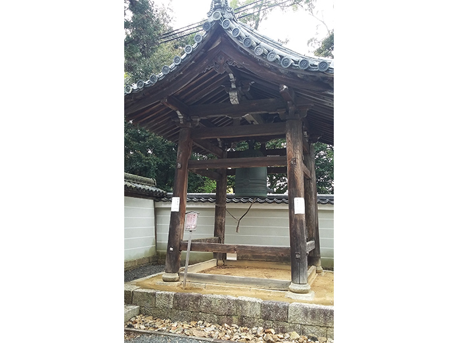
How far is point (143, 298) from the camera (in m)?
4.28
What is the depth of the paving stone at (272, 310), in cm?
370.5
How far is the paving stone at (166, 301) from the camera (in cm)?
418.4
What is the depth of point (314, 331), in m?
3.56
